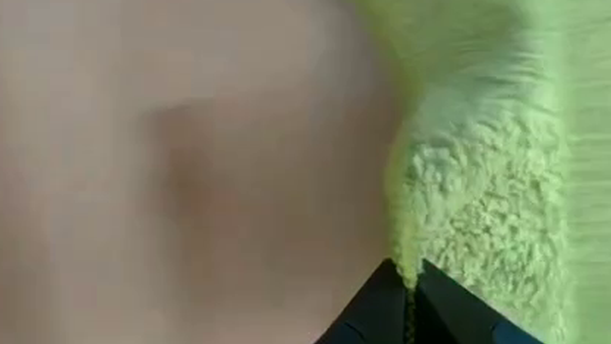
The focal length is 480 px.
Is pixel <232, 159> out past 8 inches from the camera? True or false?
False
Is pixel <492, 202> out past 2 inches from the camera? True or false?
True
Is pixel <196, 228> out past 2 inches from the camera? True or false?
True
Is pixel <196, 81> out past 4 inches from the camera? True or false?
True
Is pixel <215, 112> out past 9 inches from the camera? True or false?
False
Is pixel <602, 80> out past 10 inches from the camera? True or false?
False
